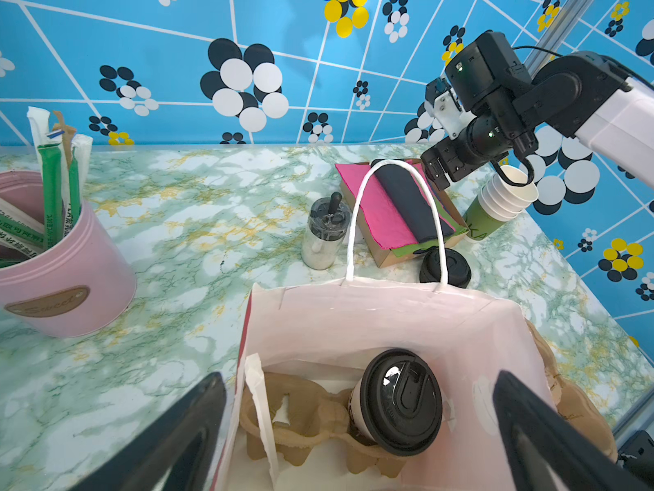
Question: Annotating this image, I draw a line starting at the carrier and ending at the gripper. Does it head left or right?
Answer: Right.

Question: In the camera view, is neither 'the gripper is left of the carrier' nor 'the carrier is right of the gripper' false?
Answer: No.

